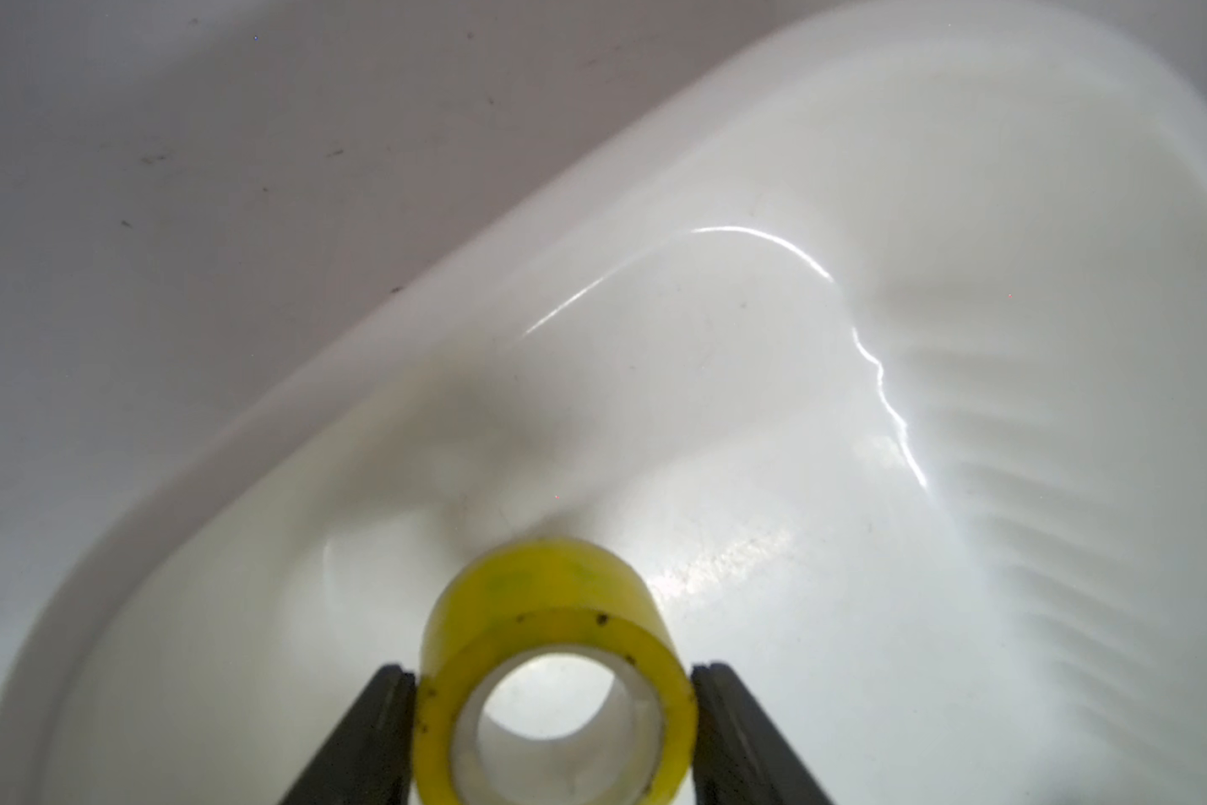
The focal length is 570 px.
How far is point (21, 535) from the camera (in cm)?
11.7
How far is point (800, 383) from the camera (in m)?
0.12
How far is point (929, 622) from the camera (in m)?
0.14
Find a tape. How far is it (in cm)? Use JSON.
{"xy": [540, 802], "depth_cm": 9.0}
